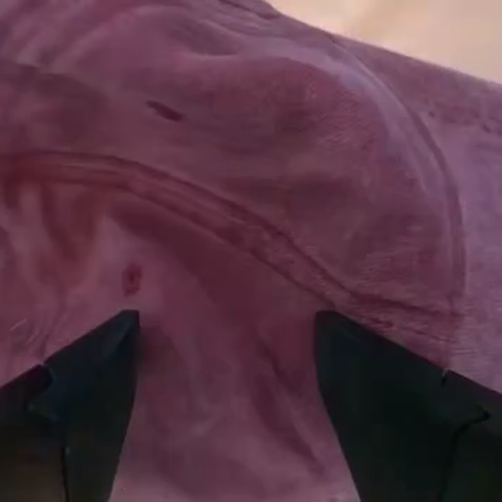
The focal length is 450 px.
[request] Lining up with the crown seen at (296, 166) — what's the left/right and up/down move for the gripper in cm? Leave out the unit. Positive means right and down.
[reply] [2.3, -3.4]
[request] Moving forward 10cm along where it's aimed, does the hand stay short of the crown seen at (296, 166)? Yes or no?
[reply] no
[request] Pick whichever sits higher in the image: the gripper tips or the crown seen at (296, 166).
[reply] the crown seen at (296, 166)
